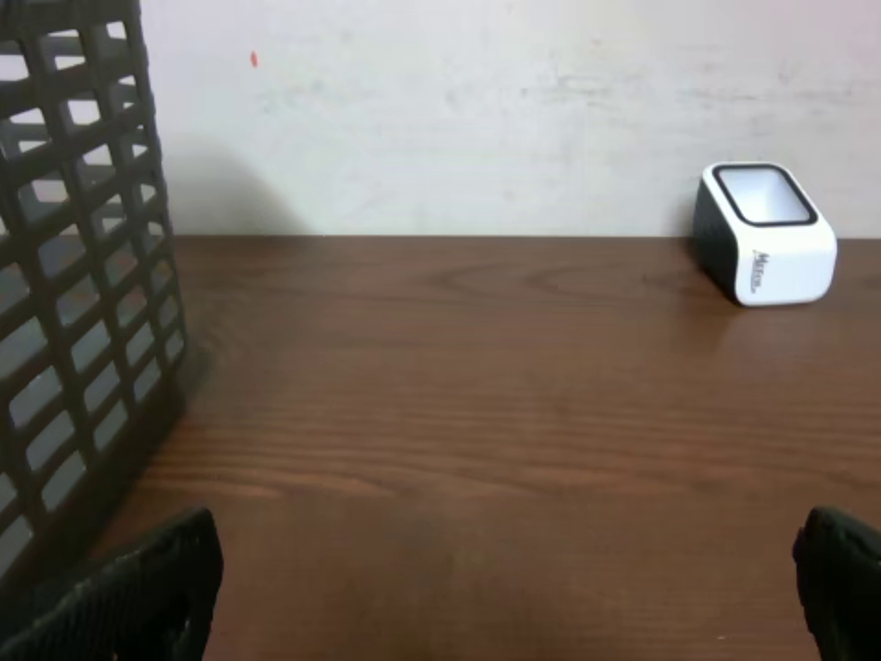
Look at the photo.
Query: Check the distance from my fingertips to the basket at [48, 322]. Give it in centimetres. No need to be exact. Leave out the unit.
Result: 23
